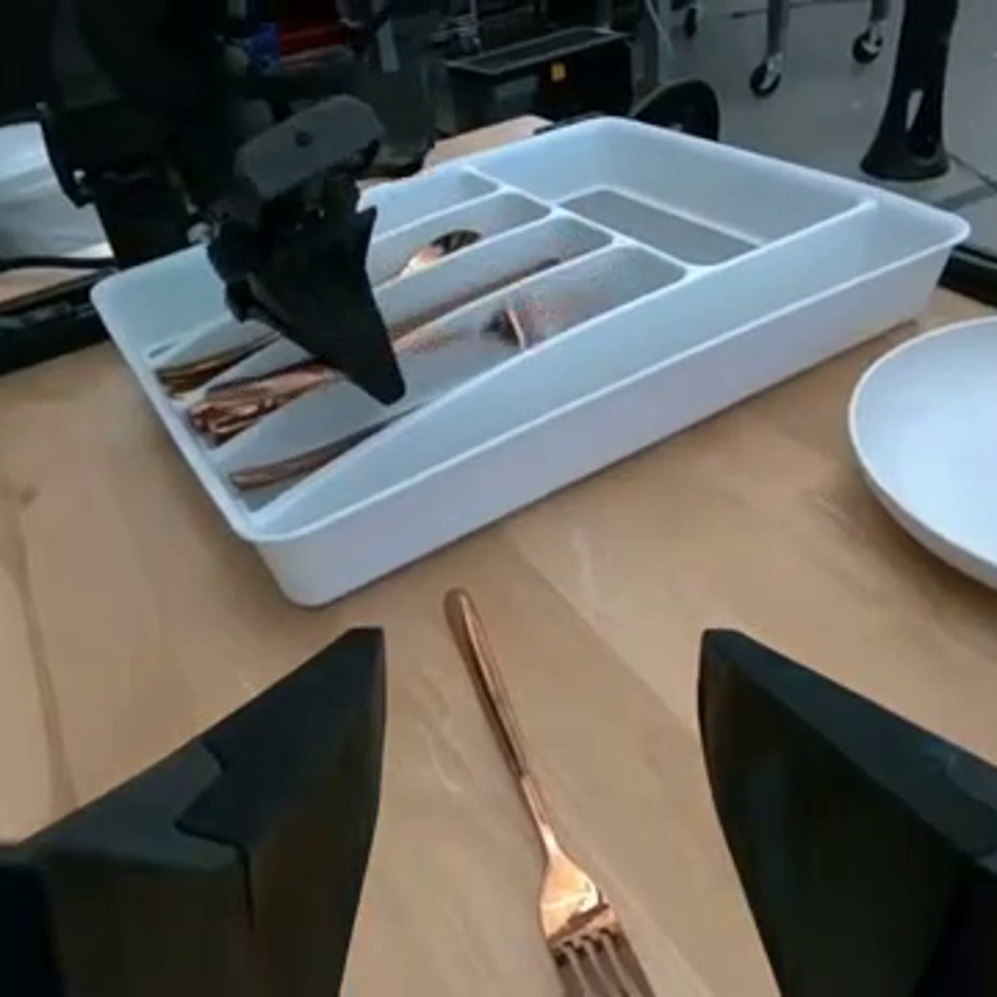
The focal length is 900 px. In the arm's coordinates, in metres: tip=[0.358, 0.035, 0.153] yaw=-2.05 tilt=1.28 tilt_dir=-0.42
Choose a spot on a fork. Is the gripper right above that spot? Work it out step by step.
Fork: at (524, 776)
Where the gripper would land: below the image
Gap right in the image ≈ -0.024 m
Gap up in the image ≈ 0.096 m
Image right, in the arm's axes = (cos(yaw), sin(yaw)) = (cos(-2.05), sin(-2.05)) = (-0.461, -0.887)
Image up, in the arm's axes = (-sin(yaw), cos(yaw)) = (0.887, -0.461)
Move = gap right × image right + gap up × image up = -0.024 × (-0.461, -0.887) + 0.096 × (0.887, -0.461) = (0.096, -0.023) m
New position = tip + move = (0.358, 0.035) + (0.096, -0.023) = (0.454, 0.012) m
Length of the move = √(0.096² + (-0.023)²) = 0.099 m
Lined up (within 0.02 m)? 0.099 ≥ 0.02, so no
